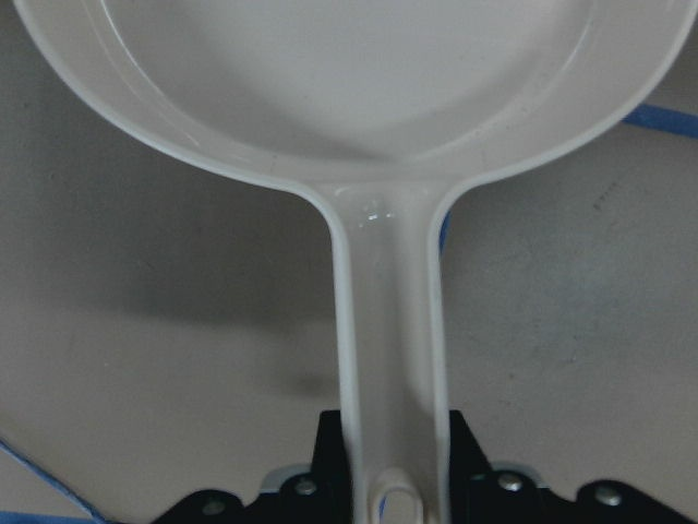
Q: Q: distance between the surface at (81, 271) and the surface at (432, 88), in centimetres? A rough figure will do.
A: 16 centimetres
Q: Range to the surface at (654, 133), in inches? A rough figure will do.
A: 9 inches
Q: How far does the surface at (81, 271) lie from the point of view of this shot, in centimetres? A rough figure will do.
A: 22 centimetres
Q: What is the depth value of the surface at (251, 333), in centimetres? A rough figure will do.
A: 24 centimetres
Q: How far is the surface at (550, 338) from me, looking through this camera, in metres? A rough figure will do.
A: 0.25 metres
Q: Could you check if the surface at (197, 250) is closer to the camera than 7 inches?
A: no
